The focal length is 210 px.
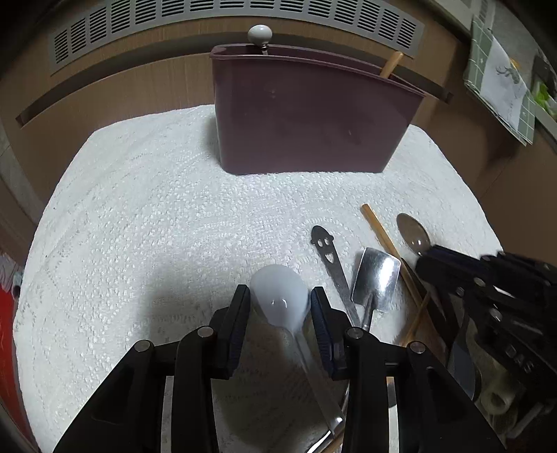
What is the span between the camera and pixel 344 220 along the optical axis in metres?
0.169

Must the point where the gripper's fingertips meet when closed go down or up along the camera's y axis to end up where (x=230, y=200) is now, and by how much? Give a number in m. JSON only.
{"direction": "up", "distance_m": 0.063}

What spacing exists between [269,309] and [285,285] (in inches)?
0.65

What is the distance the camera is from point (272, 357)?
0.108 metres

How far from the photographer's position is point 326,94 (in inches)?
5.10

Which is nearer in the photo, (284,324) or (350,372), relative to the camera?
(350,372)

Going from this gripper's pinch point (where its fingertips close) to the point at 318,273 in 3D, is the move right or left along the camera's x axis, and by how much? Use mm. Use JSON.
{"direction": "right", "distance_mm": 27}

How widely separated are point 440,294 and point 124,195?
291mm

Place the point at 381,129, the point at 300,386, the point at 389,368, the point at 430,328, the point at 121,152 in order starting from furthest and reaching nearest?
the point at 121,152
the point at 381,129
the point at 430,328
the point at 300,386
the point at 389,368

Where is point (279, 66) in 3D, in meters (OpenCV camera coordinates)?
(0.000, -0.109, 0.106)

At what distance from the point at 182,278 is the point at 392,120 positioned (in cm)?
21.3

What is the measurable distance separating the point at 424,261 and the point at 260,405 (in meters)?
0.134

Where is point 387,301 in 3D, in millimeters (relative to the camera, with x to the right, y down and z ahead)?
(75, 46, 130)

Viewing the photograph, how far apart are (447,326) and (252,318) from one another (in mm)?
154

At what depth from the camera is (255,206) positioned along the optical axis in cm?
16.5

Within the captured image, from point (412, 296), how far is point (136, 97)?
15.94 inches

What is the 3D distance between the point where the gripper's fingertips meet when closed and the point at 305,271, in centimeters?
2.3

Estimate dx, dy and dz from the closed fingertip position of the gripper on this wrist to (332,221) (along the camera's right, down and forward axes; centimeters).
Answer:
(4.3, -4.6, 3.6)

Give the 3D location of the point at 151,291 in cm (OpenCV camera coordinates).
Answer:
(-8.2, 3.6, 11.7)

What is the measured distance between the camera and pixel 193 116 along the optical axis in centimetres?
23.7

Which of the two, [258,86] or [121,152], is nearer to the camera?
[258,86]

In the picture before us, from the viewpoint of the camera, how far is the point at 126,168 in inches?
6.83

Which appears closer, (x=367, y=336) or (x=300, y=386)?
(x=367, y=336)

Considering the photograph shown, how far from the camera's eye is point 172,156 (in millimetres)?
189

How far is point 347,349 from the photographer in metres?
0.071

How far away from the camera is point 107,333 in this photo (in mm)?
95

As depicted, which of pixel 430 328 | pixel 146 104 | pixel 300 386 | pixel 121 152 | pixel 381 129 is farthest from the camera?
pixel 146 104
